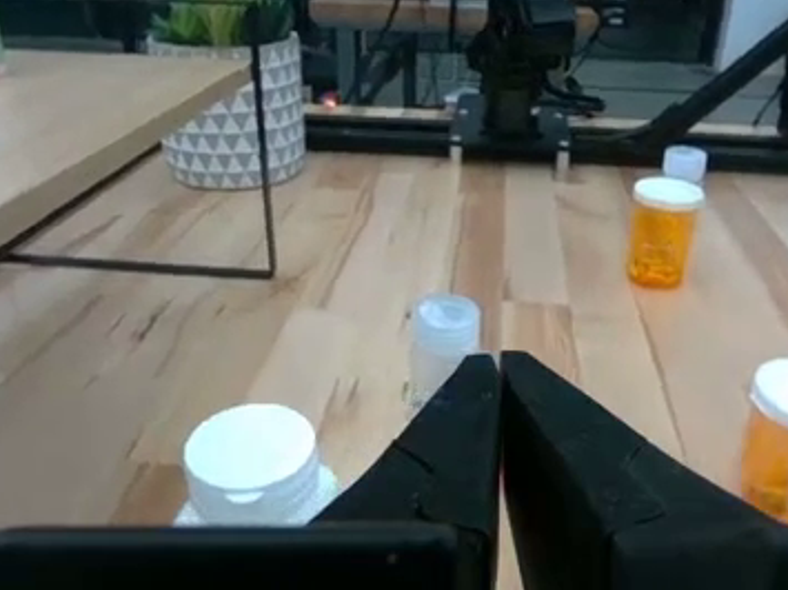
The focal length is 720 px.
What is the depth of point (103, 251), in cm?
52.4
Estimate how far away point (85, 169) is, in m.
0.265
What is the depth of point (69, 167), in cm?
25.5
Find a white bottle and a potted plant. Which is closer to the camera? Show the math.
White bottle: pixel (260, 482), depth: about 20.3 cm
Potted plant: pixel (203, 29), depth: about 59.7 cm
Compare the depths: 20.3 < 59.7
Answer: white bottle
